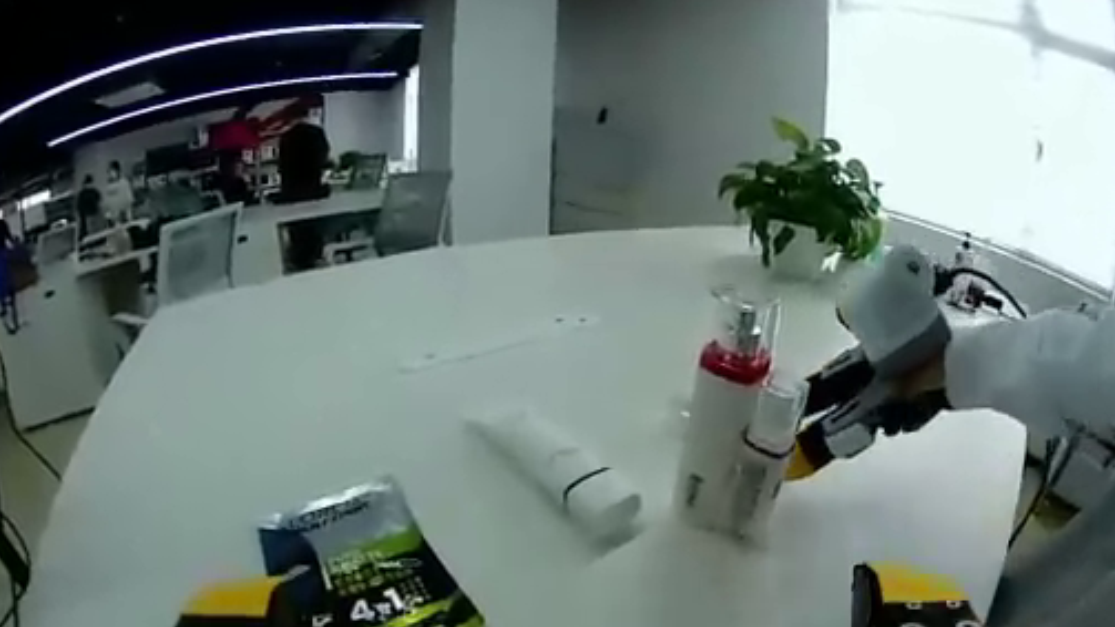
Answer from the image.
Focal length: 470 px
[request] Does the white tube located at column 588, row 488 have a width below 3 centimetres? Write 1 for yes and 0 for no.
[reply] 0
[request] The tall bottle located at column 734, row 360 is the goal; which way does the potted plant move relative to the camera: farther or closer?
[reply] closer
[request] If the gripper picked up the potted plant, would it bring it closer to the camera or farther from the camera to place it at the white tube?
[reply] closer
[request] Moving the white tube toward the potted plant: up or down, as seen in the picture?
[reply] up
[request] In this image, would the potted plant be right or left of the white tube?
[reply] right
